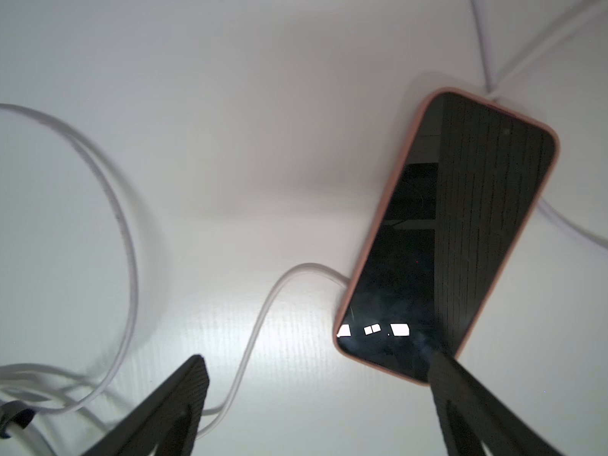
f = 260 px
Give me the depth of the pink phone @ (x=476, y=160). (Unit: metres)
About 0.142 m from the camera.
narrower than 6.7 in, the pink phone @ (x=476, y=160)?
Yes.
